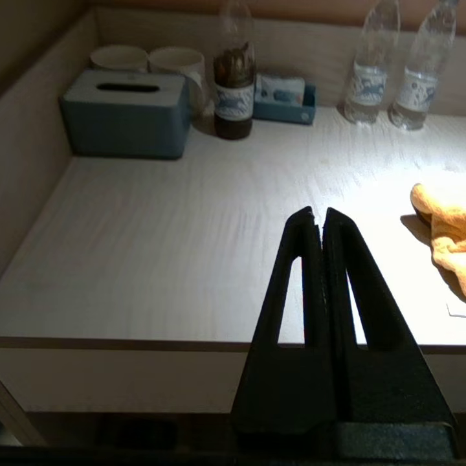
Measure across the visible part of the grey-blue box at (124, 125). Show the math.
Real size ≈ 13.0 cm
Edges: (123, 156), (127, 71)
Apparent size = √((127 - 123)² + (156 - 71)²) = 85 px
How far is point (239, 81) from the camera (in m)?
0.631
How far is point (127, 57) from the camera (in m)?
0.688
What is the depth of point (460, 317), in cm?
47.5
